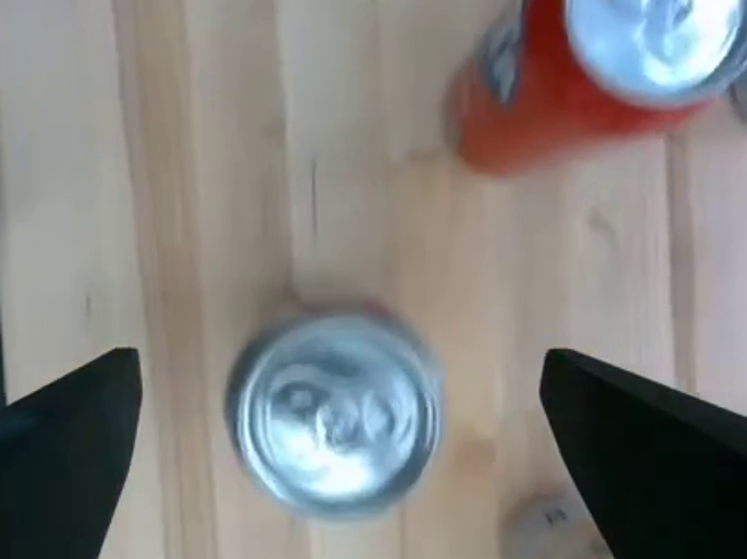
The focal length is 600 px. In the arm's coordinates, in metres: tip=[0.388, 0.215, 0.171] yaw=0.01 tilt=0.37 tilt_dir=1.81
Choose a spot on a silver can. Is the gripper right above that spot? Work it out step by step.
Silver can: at (333, 410)
Going straight down, the gripper lands at: (359, 347)
Gap right in the image ≈ -0.007 m
Gap up in the image ≈ -0.017 m
Image right, in the arm's axes = (cos(yaw), sin(yaw)) = (cos(0.01), sin(0.01)) = (1.000, 0.010)
Image up, in the arm's axes = (-sin(yaw), cos(yaw)) = (-0.010, 1.000)
Move = gap right · image right + gap up · image up = -0.007 · (1.000, 0.010) + (-0.017) · (-0.010, 1.000) = (-0.007, -0.017) m
Target = tip + move = (0.388, 0.215) + (-0.007, -0.017) = (0.381, 0.198) m
Length of the move = √((-0.007)² + (-0.017)²) = 0.018 m
Lined up (within 0.02 m)? 0.018 < 0.02, so yes
